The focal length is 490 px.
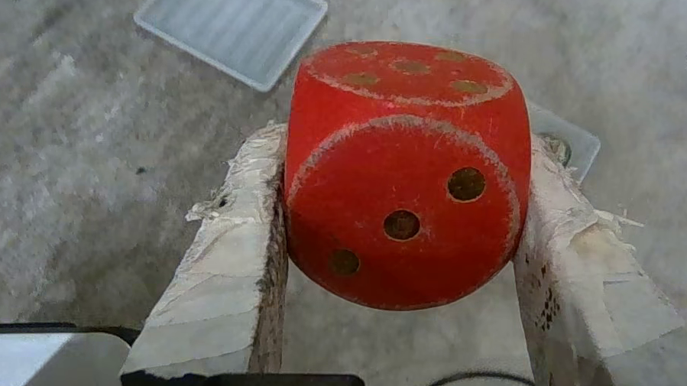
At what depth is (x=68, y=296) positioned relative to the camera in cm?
66.7

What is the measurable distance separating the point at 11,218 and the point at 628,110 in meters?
0.892

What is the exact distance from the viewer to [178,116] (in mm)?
729

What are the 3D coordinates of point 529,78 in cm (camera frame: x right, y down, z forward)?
(27.2, -16.9, 71.0)

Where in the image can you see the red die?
(403, 176)

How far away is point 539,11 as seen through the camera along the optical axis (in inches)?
29.18

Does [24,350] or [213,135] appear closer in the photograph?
[24,350]

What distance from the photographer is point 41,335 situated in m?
0.405

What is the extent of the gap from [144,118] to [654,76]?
756mm

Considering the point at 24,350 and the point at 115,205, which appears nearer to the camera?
the point at 24,350

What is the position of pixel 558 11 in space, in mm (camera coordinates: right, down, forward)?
(331, -281, 739)

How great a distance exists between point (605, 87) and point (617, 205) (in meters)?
0.177

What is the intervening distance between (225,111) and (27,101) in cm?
31.5

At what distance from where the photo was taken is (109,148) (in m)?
0.723

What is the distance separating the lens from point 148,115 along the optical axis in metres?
0.733

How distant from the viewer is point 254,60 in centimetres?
74.5

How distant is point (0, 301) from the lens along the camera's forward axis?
2.201 ft

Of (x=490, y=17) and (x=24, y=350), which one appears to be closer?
(x=24, y=350)
